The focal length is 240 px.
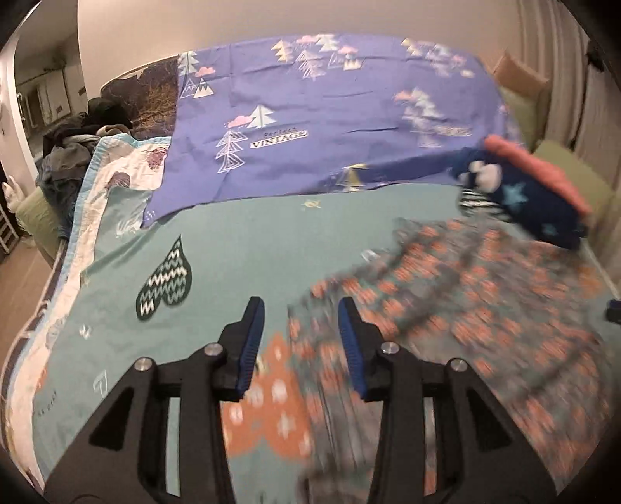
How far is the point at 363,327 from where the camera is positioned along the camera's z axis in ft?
0.30

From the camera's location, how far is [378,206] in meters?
0.37

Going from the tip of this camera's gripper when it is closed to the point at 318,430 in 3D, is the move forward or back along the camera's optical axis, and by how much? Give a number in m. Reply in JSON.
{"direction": "forward", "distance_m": 0.020}

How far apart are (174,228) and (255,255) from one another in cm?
23.2

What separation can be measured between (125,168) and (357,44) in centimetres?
105.5

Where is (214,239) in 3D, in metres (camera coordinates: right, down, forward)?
(-0.148, -0.011, 0.398)

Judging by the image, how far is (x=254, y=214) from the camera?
41.5cm

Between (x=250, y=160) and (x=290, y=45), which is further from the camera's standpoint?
(x=290, y=45)

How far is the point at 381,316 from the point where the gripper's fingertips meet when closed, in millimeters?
125

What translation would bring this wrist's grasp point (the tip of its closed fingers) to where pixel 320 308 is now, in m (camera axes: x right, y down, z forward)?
(0.020, 0.027, 0.103)

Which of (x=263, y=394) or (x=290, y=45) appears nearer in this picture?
(x=263, y=394)

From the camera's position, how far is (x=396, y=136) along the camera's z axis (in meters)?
0.62

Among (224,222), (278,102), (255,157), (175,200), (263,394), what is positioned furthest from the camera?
(278,102)

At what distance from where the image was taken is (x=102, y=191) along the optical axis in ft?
1.87

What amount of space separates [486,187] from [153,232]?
73.7 centimetres

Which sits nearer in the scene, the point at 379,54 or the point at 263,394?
the point at 263,394

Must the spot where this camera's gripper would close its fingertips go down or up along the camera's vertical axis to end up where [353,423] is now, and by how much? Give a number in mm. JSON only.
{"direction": "down", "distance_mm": 110}

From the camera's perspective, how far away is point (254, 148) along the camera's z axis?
644 millimetres

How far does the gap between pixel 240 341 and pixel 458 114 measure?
1056 millimetres

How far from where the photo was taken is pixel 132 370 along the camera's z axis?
58 millimetres

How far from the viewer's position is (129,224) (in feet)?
1.76

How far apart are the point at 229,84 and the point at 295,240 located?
0.80 m

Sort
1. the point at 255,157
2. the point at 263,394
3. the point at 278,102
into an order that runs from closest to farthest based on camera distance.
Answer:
the point at 263,394 → the point at 255,157 → the point at 278,102

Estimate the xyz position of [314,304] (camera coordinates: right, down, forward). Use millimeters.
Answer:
(14, 59, 237)

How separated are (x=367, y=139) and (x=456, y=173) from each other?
266mm

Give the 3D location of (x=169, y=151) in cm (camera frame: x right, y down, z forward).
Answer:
(-46.5, -33.6, 71.0)

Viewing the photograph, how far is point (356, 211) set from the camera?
36.6cm
